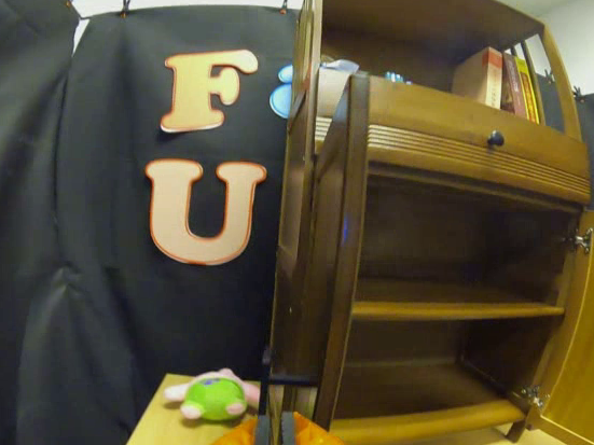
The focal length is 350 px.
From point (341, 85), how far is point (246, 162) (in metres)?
0.50

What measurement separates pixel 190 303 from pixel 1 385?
0.58 meters

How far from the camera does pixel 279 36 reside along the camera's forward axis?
0.95 metres

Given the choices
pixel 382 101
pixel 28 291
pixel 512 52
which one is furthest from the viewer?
pixel 512 52

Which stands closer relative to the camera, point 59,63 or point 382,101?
point 382,101

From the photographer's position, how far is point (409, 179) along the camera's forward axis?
46.9 centimetres

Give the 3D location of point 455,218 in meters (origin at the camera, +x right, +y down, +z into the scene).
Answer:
(0.419, -0.021, 0.845)

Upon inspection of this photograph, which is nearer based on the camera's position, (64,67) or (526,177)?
(526,177)

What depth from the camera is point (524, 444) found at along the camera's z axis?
1.738 feet

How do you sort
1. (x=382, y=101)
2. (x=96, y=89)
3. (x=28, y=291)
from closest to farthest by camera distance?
(x=382, y=101) → (x=28, y=291) → (x=96, y=89)

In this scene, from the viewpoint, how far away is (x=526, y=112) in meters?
0.65

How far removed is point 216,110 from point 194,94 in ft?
0.30

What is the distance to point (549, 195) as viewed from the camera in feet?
1.64

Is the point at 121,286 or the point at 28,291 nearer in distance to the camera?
the point at 28,291

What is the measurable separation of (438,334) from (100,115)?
1.21 meters

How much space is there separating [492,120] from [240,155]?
0.64 meters

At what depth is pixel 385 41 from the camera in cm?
83.3

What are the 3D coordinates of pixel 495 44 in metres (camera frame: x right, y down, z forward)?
(0.575, -0.598, 0.749)

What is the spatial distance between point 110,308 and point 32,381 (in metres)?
0.35

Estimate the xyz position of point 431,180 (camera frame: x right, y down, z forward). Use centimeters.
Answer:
(19.3, -7.1, 46.7)

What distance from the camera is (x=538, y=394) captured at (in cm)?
52.7

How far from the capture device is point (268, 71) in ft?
3.06

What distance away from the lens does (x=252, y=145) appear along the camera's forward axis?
0.92 m
